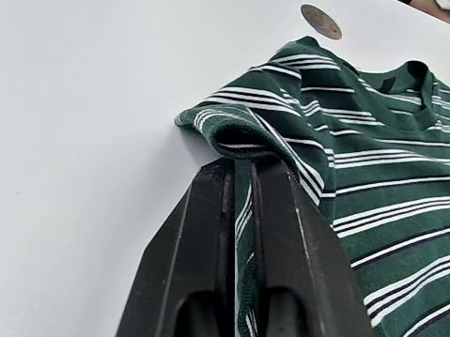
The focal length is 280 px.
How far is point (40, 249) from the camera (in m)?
0.116
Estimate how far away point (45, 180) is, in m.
0.130
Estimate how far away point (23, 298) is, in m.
0.105
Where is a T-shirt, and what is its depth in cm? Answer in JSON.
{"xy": [399, 157], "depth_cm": 22.0}
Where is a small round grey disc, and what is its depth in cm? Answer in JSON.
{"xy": [318, 19], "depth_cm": 32.5}
